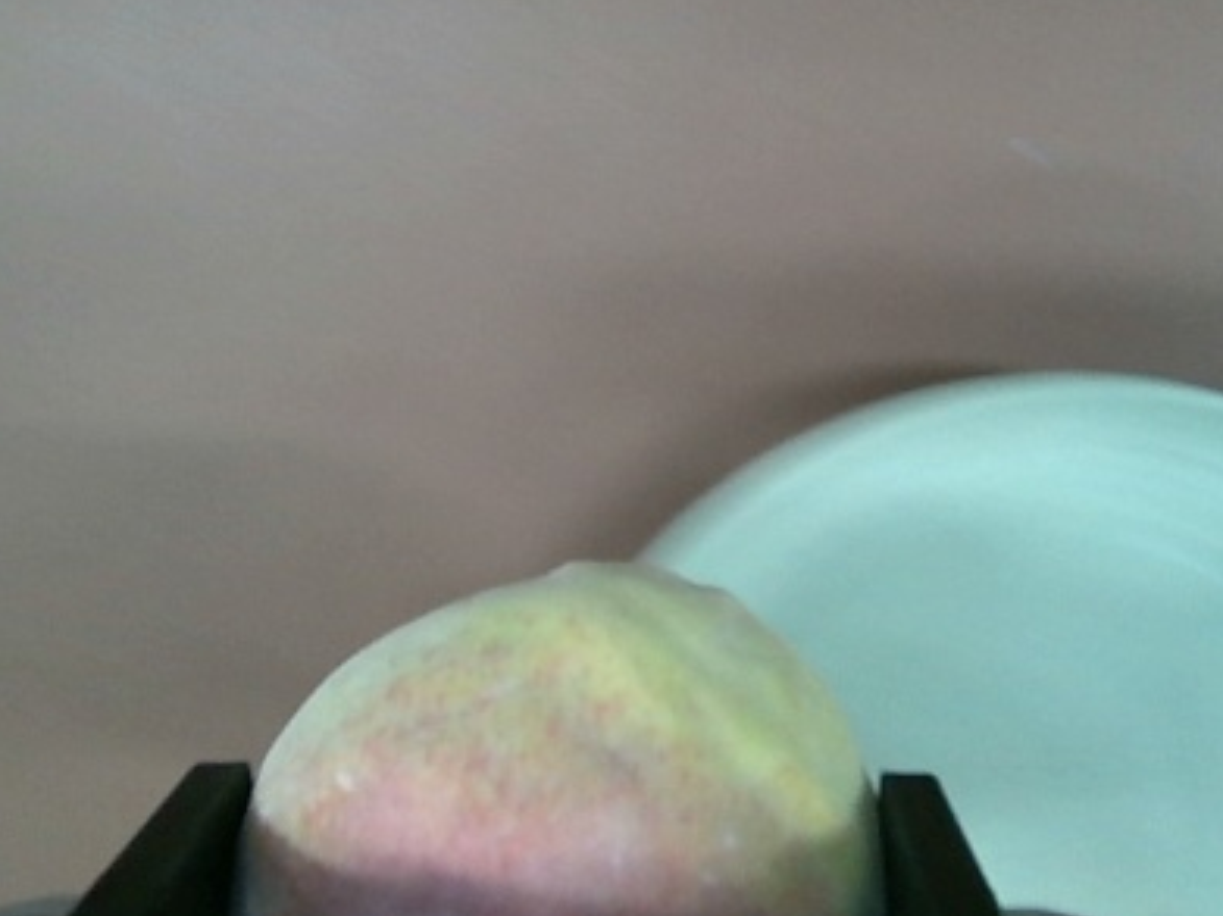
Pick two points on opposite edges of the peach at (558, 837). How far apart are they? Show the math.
Actual size ≈ 7.1 cm
Edge pixels: (245, 837), (877, 837)
Size in the image = 877 - 245 = 632 px
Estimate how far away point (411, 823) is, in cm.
12.4
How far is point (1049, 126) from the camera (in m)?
0.26
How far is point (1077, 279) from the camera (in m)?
0.26
